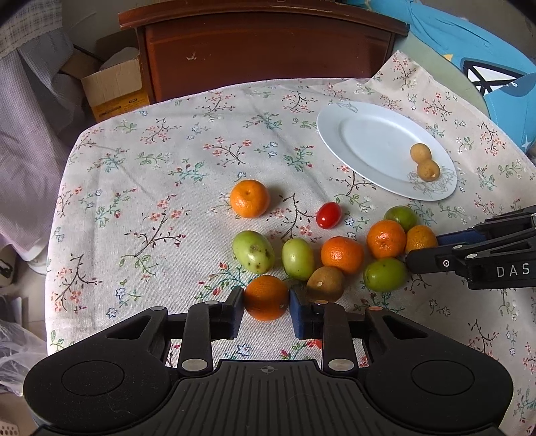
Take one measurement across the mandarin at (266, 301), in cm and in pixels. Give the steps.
Real size ≈ 2.8 cm
Edge pixels: (265, 275), (267, 321)
Apparent size = √((267 - 265)² + (321 - 275)²) = 46 px
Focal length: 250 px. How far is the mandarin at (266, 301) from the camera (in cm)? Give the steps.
Distance from the camera = focal length × real size / apparent size = 250 × 2.8 / 46 = 15.2 cm
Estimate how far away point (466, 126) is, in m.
0.289
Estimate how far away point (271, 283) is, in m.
0.145
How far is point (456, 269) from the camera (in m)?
0.134
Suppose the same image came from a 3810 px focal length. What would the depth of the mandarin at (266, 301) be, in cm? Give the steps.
Distance from the camera = focal length × real size / apparent size = 3810 × 2.8 / 46 = 231.9 cm
